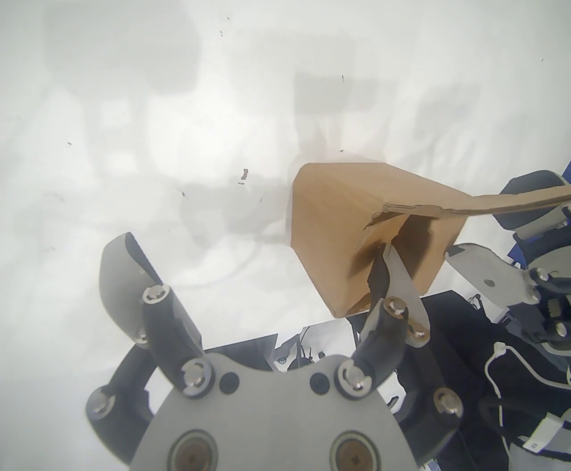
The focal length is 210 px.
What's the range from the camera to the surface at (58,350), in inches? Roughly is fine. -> about 7 in
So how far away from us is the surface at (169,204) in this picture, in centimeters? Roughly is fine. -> about 15 cm
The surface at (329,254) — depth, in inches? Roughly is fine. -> about 5 in
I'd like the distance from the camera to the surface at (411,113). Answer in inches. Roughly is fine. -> about 6 in
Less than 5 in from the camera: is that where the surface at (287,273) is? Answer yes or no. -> no
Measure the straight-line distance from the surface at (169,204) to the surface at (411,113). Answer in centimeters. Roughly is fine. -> about 20 cm
